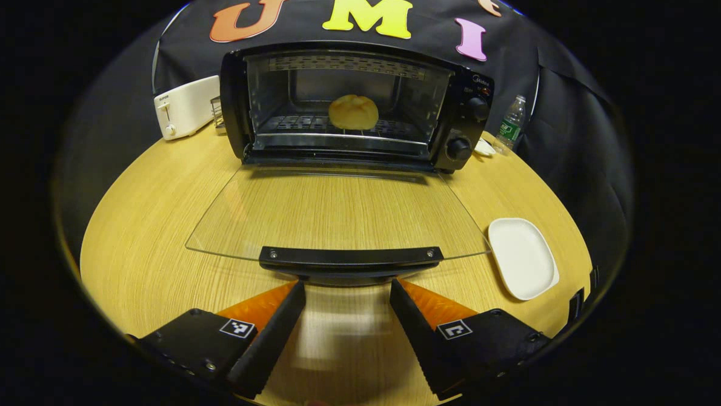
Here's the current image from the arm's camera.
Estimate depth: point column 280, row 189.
About 8.5 inches.
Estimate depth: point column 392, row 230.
About 7.5 inches.
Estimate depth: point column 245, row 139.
About 8.1 inches.
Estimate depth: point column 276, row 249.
About 4.7 inches.
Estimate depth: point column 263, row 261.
About 4.4 inches.
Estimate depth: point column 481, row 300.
About 5.3 inches.
